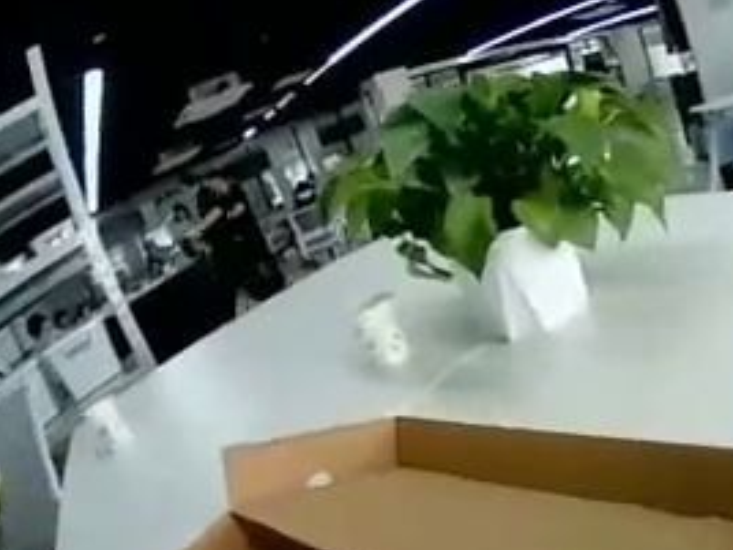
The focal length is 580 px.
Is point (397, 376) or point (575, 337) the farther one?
point (397, 376)

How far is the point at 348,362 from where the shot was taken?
2.697 feet

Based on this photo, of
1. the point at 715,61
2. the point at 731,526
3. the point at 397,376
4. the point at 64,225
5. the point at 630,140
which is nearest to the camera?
the point at 731,526

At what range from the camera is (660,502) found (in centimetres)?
27.2

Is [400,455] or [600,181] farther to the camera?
[600,181]

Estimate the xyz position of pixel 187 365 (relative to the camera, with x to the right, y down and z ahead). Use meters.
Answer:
(-0.443, 0.198, 1.349)

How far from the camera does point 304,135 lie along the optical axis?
6.717 metres

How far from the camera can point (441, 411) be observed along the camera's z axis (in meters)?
0.546

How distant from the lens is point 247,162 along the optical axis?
6490mm

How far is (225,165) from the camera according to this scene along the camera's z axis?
6.413m

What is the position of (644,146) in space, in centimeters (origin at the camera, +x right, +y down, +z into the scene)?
(27.0, -13.9, 52.6)

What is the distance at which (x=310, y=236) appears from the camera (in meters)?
5.830

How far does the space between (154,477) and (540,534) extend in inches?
24.87

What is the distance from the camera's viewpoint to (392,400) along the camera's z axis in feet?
2.054

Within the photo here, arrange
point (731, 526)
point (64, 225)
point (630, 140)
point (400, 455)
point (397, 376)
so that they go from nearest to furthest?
1. point (731, 526)
2. point (400, 455)
3. point (630, 140)
4. point (397, 376)
5. point (64, 225)

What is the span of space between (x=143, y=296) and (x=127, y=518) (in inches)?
84.95

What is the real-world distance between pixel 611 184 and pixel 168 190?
247.16 inches

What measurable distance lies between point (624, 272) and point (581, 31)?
6.036 m

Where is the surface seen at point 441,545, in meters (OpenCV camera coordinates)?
(0.032, 0.130, 0.255)

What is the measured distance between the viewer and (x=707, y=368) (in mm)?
410

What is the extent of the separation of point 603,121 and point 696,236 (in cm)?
31.4

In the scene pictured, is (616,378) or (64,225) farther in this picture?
(64,225)

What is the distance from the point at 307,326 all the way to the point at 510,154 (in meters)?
0.679
